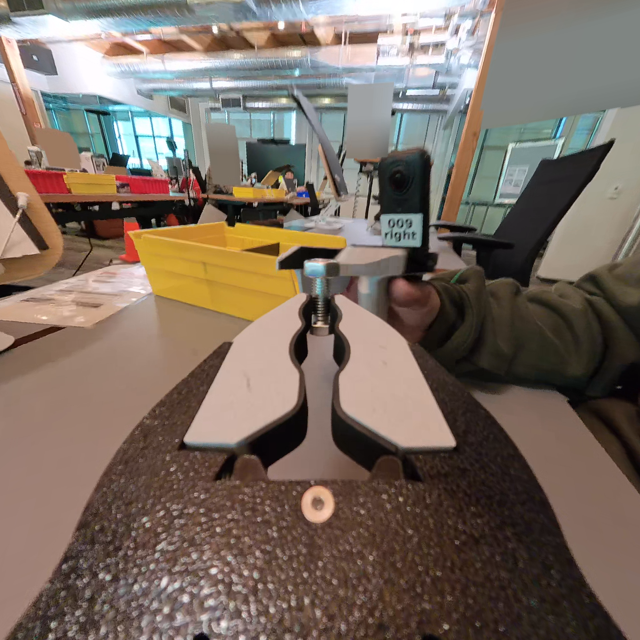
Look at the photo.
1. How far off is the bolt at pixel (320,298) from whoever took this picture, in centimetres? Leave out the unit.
12.9
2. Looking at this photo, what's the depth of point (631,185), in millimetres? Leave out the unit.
2834
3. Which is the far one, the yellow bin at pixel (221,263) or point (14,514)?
yellow bin at pixel (221,263)
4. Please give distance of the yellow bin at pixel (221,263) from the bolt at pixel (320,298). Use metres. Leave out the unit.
0.273
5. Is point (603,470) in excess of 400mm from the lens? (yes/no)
no
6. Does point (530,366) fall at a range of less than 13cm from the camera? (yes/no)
no
